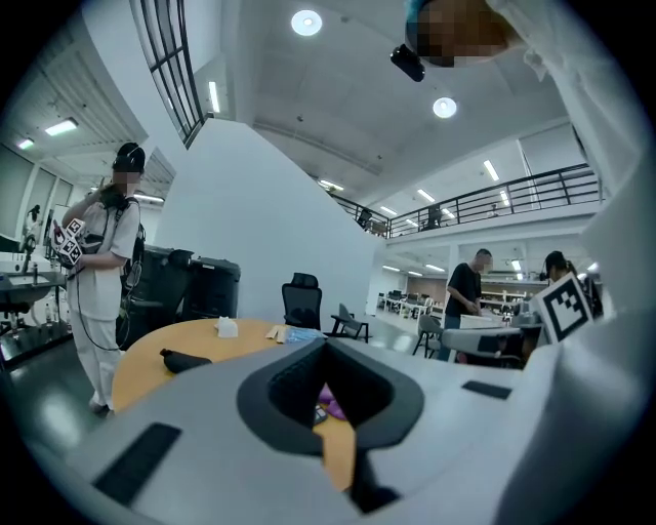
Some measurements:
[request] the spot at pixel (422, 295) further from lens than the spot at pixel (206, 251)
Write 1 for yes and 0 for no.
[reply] 1
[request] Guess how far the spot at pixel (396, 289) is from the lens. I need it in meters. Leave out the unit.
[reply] 6.33
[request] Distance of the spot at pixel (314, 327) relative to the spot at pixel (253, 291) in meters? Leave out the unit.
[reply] 1.12
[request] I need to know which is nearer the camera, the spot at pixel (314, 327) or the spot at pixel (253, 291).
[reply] spot at pixel (314, 327)
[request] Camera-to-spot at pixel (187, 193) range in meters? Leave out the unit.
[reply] 1.79
